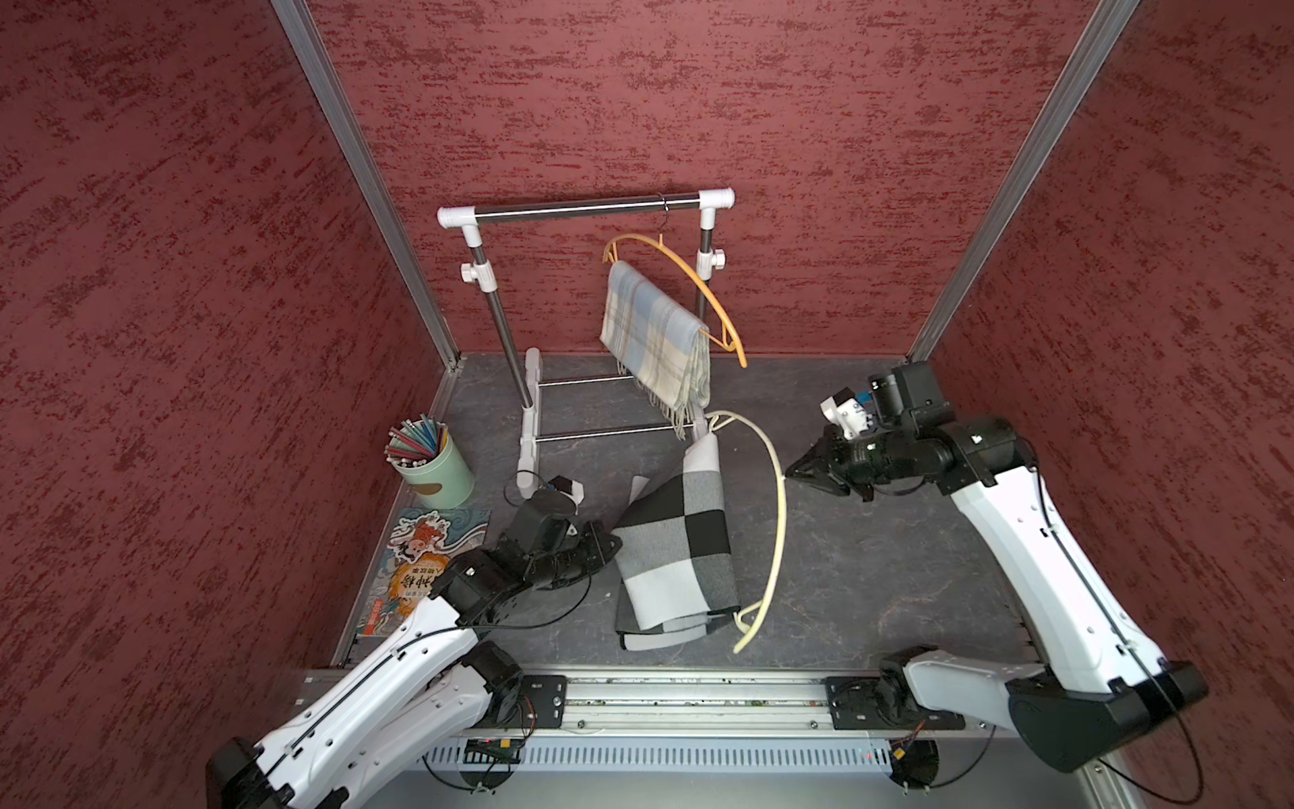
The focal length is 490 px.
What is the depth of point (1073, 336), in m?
0.804
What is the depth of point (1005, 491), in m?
0.444
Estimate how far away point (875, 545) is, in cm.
92.6
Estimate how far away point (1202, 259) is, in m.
0.612
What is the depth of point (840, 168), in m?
0.901
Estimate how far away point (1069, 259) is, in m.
0.815
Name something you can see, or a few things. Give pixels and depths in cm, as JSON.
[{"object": "white and steel clothes rack", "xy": [524, 370], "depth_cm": 115.5}]
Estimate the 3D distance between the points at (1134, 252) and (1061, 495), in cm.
39.2
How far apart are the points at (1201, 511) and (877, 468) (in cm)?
42.7
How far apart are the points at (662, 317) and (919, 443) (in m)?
0.489
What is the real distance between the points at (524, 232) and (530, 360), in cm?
31.0
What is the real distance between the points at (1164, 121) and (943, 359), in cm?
57.6
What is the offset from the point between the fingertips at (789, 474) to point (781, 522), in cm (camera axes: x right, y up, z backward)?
-1.8, -6.2, 2.8
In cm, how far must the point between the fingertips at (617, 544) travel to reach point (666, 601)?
11.2
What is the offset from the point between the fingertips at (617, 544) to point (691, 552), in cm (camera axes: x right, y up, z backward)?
11.4, -0.2, 3.3
